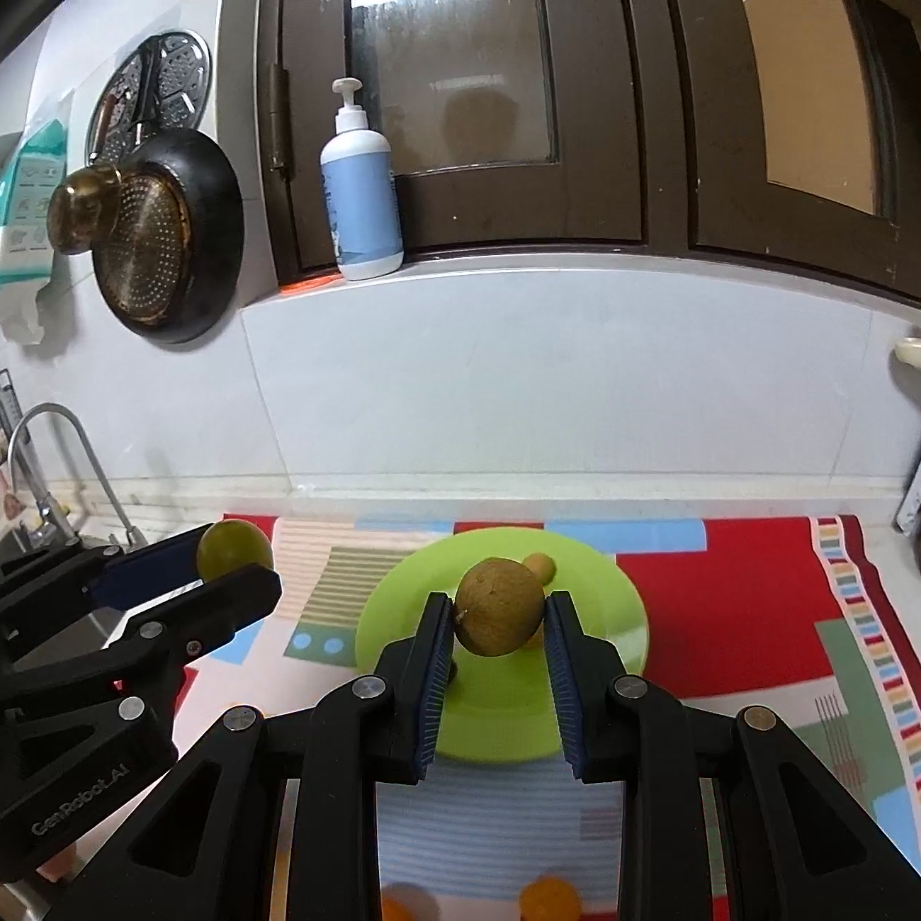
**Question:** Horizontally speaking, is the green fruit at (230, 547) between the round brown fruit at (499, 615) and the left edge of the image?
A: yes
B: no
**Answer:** A

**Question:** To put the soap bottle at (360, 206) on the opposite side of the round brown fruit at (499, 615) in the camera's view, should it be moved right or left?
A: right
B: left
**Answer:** A

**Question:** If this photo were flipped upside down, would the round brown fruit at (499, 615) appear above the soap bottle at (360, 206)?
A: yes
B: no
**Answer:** A

